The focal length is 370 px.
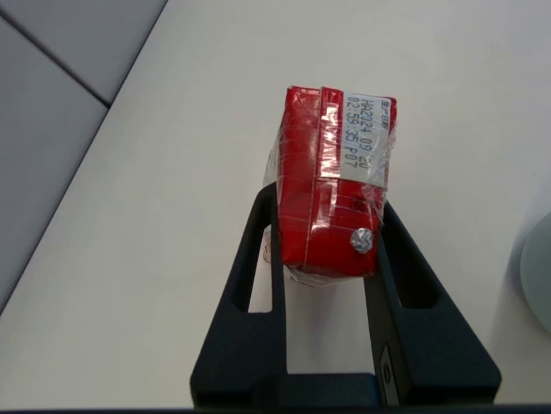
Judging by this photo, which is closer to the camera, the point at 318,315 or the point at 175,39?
the point at 318,315

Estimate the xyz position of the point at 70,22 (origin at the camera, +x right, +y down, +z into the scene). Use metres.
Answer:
(-0.094, -0.085, 0.176)

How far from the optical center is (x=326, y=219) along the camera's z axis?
0.090 m

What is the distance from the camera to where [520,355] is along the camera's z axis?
0.502ft

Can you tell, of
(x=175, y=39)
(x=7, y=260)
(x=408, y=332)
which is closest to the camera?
(x=408, y=332)

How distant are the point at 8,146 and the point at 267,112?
119 mm

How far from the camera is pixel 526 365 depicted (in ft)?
0.498

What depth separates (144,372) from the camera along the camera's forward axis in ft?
0.578

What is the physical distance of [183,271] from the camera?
184 mm

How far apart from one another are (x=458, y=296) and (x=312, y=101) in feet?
0.389

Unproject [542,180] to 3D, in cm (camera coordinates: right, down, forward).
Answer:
(12.6, -1.2, 16.8)

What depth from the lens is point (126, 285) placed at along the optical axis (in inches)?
7.37

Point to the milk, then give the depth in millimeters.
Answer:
(332,181), 92 millimeters

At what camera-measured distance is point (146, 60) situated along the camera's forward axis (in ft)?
0.707

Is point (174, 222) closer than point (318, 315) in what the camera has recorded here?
No

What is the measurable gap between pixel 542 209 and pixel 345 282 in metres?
0.098

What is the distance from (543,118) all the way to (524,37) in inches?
1.79

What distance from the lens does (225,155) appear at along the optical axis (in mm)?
195
